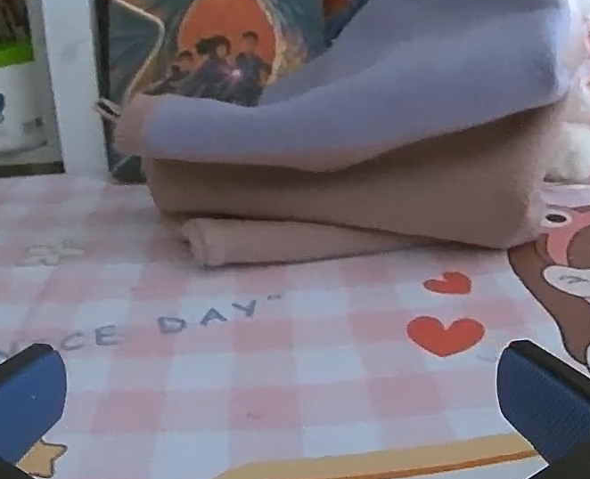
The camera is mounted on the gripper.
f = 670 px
### At what distance from the camera does the pink checked tabletop at (122, 340) appear?
0.293 metres

### Estimate, in the real 3D scene, the distance from the point at (67, 438) to the lilac garment at (398, 55).
0.237 metres

### I need to know: is the lilac garment at (398, 55) over 0.66 metres from the camera? True or false?
false

### Find the distance between the point at (67, 438) and the camera.
0.230 metres

